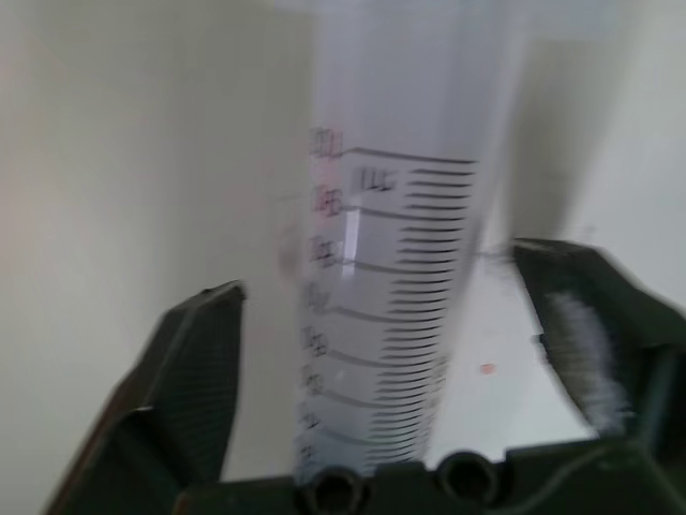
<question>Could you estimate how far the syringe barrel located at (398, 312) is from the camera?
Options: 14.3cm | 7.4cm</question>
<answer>7.4cm</answer>
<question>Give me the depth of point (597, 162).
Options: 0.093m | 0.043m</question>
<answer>0.093m</answer>
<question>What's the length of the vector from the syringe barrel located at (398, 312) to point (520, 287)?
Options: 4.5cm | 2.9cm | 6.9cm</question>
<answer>4.5cm</answer>
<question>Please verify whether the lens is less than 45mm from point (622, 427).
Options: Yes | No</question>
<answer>No</answer>
